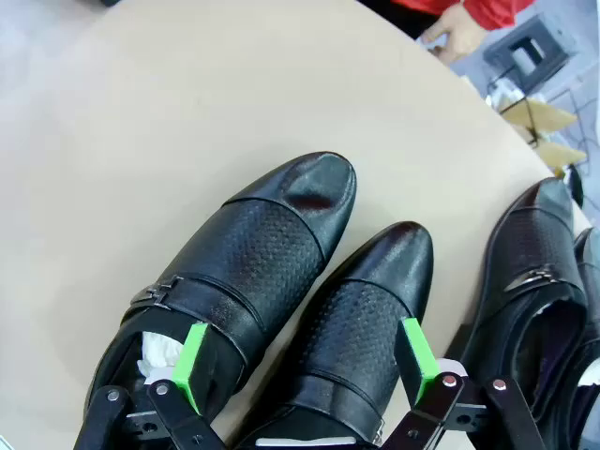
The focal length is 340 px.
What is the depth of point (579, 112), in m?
1.445
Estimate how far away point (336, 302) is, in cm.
22.2
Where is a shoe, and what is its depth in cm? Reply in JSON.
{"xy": [240, 277], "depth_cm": 19.0}
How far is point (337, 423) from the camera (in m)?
0.162
